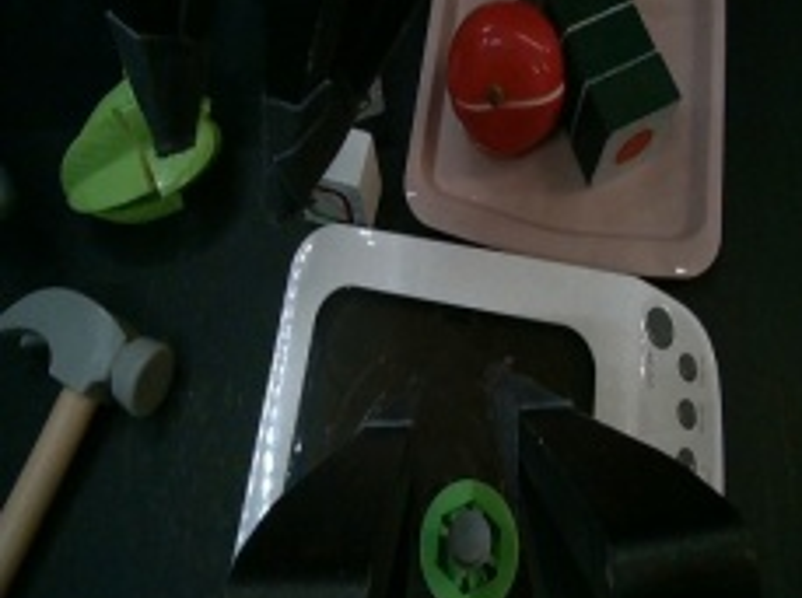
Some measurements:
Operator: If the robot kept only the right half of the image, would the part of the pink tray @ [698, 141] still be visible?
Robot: Yes
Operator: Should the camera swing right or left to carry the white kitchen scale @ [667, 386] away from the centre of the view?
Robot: Left
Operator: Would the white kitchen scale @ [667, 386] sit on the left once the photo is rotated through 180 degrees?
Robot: Yes
